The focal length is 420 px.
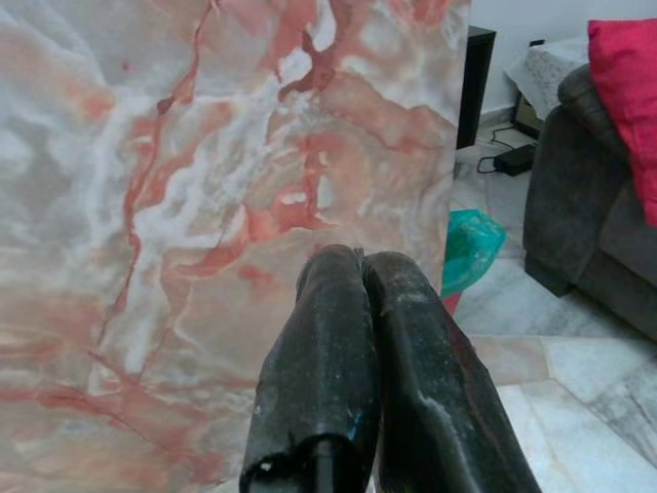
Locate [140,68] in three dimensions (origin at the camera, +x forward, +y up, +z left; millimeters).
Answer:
(275, 113, 123)

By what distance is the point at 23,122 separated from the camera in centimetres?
26.3

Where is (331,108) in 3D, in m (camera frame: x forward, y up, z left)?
(0.351, 0.111, -0.005)

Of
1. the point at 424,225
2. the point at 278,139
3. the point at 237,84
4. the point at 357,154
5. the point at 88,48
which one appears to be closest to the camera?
the point at 88,48

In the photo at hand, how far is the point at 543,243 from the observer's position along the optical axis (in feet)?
3.346

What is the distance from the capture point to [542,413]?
0.861 metres

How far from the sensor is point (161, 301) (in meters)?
0.377

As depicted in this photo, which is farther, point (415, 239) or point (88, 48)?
point (415, 239)

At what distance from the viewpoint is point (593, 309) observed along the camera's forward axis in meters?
1.021

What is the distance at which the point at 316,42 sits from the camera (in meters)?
0.318

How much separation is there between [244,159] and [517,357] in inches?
33.94

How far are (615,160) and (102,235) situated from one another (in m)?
0.899

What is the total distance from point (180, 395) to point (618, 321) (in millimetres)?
1017

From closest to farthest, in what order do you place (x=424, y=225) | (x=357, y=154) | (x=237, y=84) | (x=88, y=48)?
(x=88, y=48) → (x=237, y=84) → (x=357, y=154) → (x=424, y=225)

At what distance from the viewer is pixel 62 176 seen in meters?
0.289

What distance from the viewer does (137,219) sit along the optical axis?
12.88 inches

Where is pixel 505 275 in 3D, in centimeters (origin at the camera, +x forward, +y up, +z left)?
(113.4, -9.9, -49.3)

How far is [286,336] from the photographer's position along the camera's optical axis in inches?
2.53

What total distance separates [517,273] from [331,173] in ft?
3.032

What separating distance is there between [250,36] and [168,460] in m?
0.481

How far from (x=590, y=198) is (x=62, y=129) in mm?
946

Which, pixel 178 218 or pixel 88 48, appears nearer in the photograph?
pixel 88 48

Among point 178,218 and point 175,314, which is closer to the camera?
point 178,218
